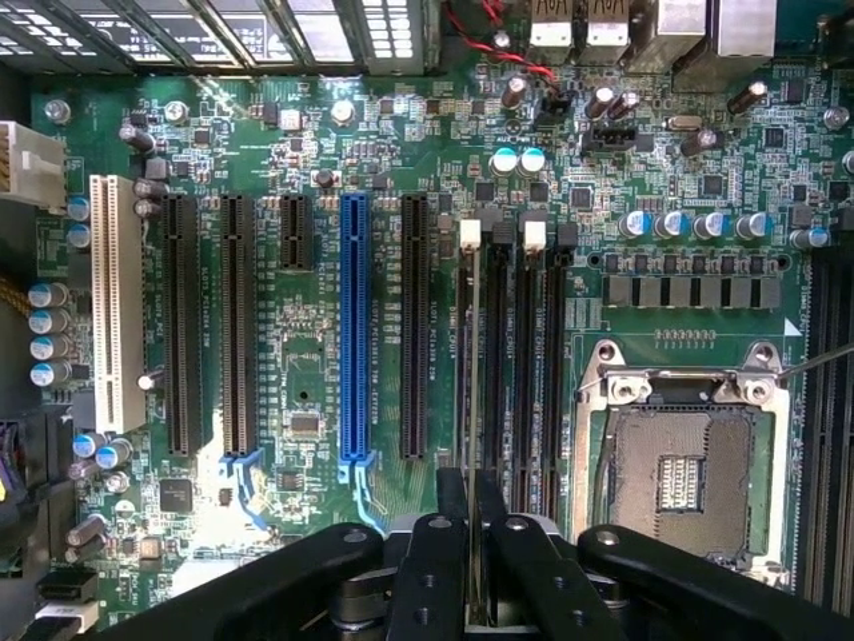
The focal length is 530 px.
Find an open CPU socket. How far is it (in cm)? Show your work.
Position in the image: (681, 461)
Edge pixels: (572, 459), (786, 463)
Apparent size = √((786 − 572)² + (463 − 459)²) = 214 px
Real size ≈ 7.7 cm
Distance from the camera = focal length × real size ÷ apparent size = 530 × 7.7 ÷ 214 = 19.1 cm
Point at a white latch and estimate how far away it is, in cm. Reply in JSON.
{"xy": [470, 237], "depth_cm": 16.6}
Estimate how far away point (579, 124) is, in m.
0.180
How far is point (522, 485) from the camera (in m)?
0.185
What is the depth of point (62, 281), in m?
0.185
